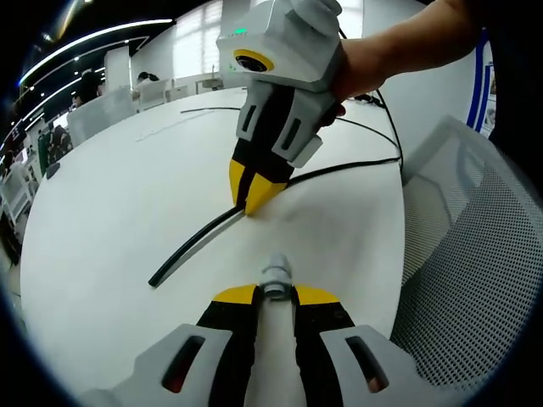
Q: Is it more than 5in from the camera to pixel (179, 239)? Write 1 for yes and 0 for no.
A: 1
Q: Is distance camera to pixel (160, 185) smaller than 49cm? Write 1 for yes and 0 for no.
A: 1
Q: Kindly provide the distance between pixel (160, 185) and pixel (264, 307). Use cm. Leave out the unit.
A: 20.5
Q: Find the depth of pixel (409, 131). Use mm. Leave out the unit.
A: 1698
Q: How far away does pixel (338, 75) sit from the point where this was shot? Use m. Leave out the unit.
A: 0.106
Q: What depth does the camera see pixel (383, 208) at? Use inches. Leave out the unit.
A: 8.0
